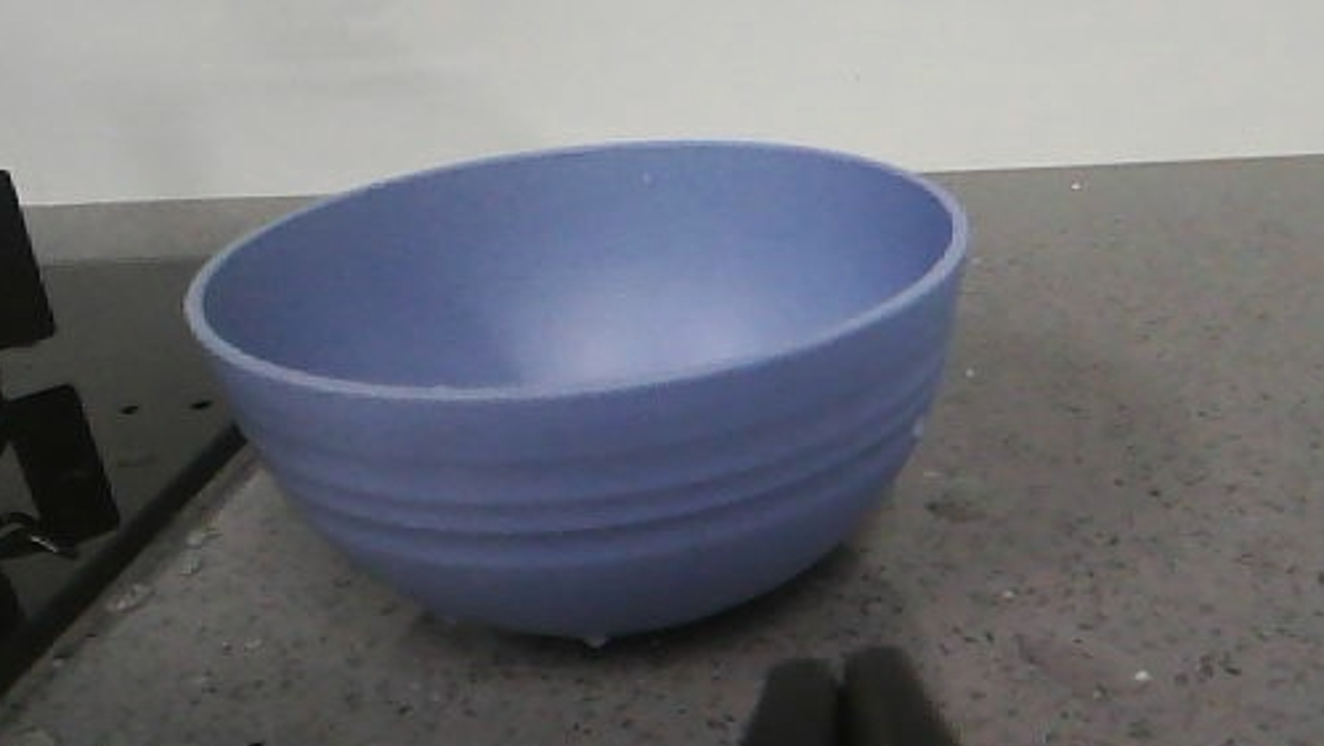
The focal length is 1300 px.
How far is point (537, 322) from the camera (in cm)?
32.8
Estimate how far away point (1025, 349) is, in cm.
38.8
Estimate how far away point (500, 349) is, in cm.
32.6
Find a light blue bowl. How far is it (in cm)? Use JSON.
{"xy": [587, 391], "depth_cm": 19.4}
